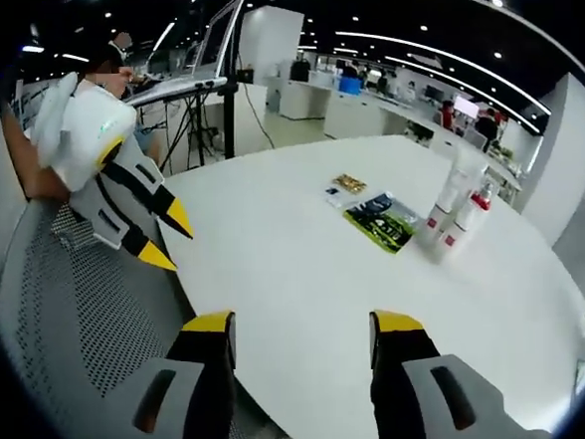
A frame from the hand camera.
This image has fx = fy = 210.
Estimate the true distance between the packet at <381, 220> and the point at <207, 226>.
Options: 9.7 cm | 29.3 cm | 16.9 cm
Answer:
29.3 cm
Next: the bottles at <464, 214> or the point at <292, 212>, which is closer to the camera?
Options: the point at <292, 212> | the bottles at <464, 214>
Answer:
the bottles at <464, 214>
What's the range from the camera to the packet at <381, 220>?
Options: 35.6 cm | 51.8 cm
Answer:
35.6 cm
